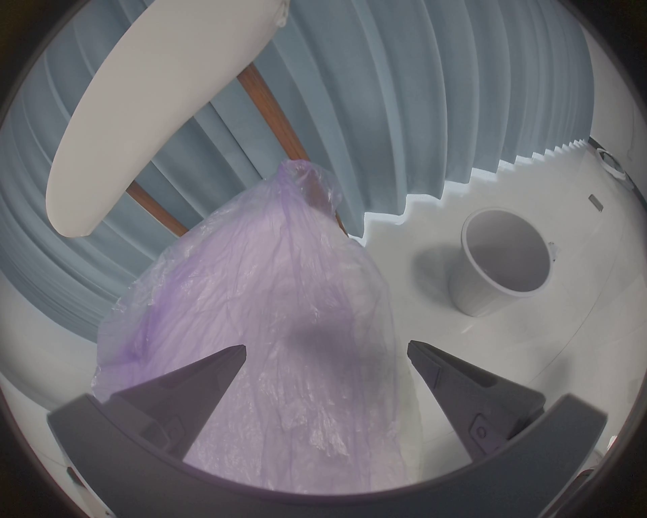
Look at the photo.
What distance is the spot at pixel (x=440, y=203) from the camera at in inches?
Around 25.3 inches
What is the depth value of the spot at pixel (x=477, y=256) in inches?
Around 16.5 inches
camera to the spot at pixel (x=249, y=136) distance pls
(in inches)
Around 13.2 inches
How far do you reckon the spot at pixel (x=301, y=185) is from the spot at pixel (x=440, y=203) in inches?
Around 28.2 inches
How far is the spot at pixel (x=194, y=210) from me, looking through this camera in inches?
Around 17.1 inches
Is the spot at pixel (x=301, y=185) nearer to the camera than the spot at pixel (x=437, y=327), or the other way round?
The spot at pixel (x=301, y=185)
